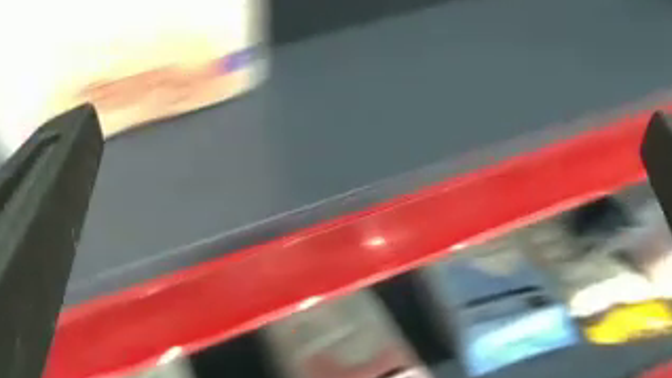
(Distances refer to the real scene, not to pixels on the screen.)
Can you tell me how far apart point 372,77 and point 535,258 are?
463mm

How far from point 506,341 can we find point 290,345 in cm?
22.3

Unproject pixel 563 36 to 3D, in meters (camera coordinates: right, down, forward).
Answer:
(0.141, -0.095, 0.432)

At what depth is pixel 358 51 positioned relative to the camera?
427mm

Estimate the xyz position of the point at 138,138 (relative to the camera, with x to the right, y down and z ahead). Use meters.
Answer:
(-0.111, -0.028, 0.384)

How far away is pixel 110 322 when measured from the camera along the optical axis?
1.022ft

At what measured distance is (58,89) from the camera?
0.349 meters

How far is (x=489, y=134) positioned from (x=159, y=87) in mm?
179

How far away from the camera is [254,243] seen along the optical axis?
330 mm

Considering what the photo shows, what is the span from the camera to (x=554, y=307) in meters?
0.747

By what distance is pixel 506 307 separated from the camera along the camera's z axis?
0.745 m

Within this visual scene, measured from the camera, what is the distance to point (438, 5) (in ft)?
1.513

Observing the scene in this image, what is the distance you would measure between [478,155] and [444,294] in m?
0.425

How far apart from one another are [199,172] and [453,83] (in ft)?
0.503

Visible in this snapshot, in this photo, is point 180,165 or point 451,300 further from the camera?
point 451,300

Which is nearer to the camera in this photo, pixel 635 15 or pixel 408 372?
pixel 635 15

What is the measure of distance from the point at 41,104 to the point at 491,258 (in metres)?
0.564

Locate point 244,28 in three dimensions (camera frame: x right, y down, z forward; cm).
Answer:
(-5.1, -8.8, 37.8)

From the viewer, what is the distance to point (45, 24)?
322mm

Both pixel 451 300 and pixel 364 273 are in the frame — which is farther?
pixel 451 300

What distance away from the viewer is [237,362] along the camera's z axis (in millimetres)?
742
